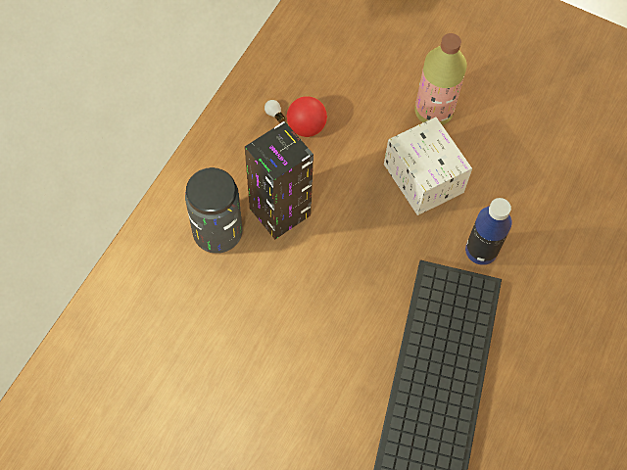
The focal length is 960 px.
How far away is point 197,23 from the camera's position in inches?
96.43

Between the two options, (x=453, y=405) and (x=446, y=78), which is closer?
(x=453, y=405)

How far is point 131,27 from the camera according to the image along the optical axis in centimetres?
243.8

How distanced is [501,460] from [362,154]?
0.540m

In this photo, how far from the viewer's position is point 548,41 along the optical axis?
1698 millimetres

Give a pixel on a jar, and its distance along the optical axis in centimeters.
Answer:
(214, 210), 137.6 centimeters

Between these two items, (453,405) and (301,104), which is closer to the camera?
(453,405)

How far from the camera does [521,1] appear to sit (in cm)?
173.5

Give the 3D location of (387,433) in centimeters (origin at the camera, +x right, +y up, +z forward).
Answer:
(10.6, -28.6, 137.7)

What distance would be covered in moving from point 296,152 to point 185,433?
1.431ft

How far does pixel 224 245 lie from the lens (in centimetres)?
148.0

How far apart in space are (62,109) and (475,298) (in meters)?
1.284

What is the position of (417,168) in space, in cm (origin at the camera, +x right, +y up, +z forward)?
(16.2, 10.3, 148.7)

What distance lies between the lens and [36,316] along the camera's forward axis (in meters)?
2.100

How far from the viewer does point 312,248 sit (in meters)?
1.515

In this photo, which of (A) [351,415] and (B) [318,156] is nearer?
(A) [351,415]

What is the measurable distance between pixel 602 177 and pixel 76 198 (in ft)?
3.985

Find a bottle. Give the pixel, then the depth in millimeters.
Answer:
(489, 232), 1412 millimeters

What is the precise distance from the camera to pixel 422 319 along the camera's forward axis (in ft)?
4.757
